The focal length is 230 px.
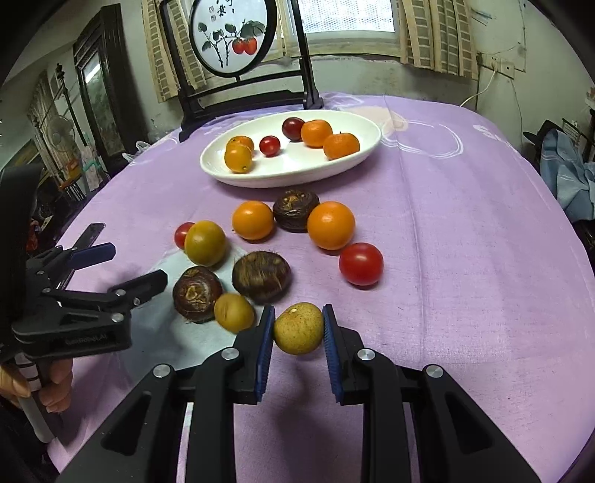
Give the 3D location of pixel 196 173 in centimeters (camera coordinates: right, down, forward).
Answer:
(-16.2, -12.6, 32.1)

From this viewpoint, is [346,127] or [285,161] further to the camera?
[346,127]

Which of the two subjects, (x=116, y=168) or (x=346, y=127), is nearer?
(x=346, y=127)

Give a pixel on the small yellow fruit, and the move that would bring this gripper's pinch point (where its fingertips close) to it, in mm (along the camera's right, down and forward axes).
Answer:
(298, 328), offset (-2, -2, -27)

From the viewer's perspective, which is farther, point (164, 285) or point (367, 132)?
point (367, 132)

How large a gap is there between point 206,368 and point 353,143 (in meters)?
0.257

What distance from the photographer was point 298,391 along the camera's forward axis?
4.60 inches

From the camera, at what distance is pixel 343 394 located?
0.209 feet

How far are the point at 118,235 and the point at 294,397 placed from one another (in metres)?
0.315

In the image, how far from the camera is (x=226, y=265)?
18.9cm

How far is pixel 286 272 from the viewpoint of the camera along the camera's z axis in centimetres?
15.6

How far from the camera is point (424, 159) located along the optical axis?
246 mm

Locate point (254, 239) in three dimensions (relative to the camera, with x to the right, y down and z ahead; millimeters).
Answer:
(-38, -12, 197)

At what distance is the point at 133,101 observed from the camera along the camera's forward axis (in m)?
0.998

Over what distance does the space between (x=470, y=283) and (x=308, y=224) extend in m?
0.136

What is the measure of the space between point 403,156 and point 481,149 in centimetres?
16.7

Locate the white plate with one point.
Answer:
[357,162]

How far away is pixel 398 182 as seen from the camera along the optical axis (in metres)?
0.227

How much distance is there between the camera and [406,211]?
19.7 centimetres
